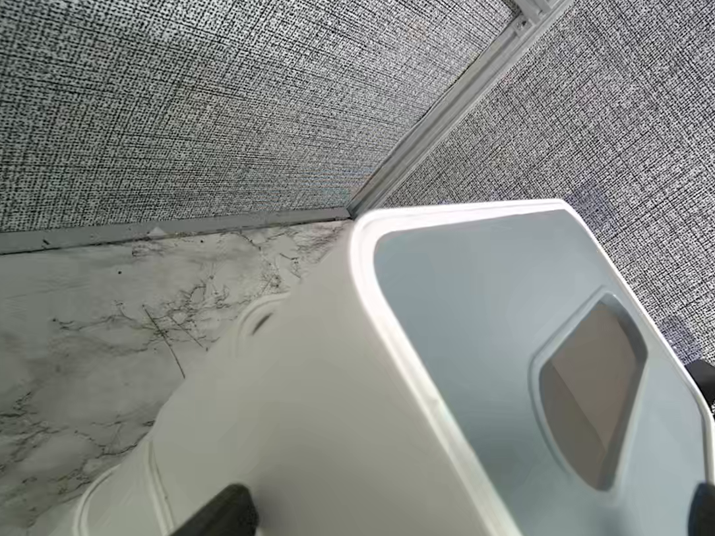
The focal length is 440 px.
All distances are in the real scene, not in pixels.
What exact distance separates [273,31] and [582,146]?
0.455m

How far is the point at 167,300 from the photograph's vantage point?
55.3 centimetres

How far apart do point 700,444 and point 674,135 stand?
21.95 inches

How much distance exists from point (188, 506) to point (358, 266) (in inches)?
3.46

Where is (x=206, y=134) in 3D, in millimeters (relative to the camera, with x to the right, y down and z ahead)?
(-161, -143, 553)

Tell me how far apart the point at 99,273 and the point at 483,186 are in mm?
534

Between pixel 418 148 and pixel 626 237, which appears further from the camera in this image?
pixel 418 148

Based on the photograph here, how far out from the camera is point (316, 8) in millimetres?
469

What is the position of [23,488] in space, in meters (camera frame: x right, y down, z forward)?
(-0.241, 0.154, 0.407)

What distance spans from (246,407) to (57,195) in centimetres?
50.0

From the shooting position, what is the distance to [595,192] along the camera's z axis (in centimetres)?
61.9

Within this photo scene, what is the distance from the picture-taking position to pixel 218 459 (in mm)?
117

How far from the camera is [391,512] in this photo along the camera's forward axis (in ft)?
0.259

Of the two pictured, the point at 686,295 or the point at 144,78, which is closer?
the point at 144,78

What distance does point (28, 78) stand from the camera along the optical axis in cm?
41.3

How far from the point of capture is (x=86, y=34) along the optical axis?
0.401 meters

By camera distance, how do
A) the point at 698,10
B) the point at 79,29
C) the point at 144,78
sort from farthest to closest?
the point at 698,10 → the point at 144,78 → the point at 79,29

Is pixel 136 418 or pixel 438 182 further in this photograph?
pixel 438 182

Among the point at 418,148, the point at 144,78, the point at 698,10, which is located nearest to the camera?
the point at 144,78

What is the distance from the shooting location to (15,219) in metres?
0.515

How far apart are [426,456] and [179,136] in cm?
52.9

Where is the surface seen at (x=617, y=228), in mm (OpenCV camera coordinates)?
(399, -57, 606)

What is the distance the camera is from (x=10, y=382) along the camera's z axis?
1.439ft
